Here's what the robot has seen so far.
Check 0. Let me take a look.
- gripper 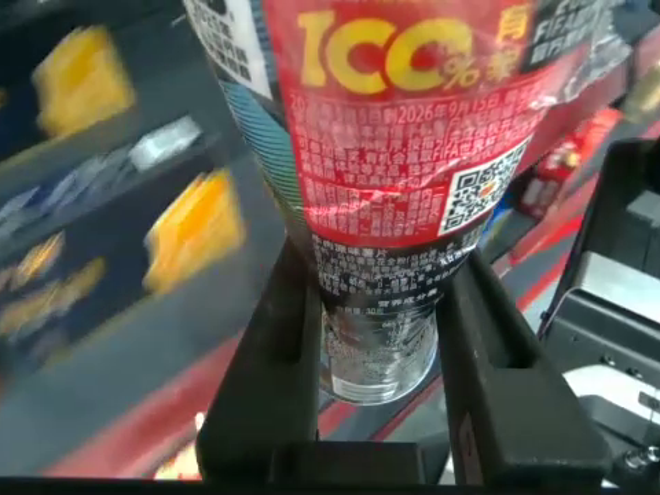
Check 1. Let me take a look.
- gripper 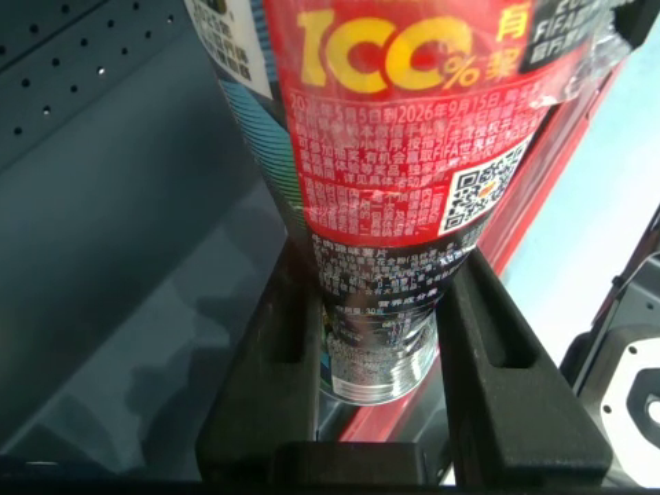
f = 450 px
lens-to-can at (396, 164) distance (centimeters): 5.6
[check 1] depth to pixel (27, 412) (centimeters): 23.2
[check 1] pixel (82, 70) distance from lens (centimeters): 33.5
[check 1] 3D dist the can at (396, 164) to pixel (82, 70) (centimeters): 35.8
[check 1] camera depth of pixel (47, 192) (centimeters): 30.2
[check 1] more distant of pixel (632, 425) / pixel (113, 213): pixel (632, 425)
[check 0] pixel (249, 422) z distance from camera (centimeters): 7.0
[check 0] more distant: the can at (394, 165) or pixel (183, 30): pixel (183, 30)
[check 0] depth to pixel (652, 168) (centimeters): 50.5
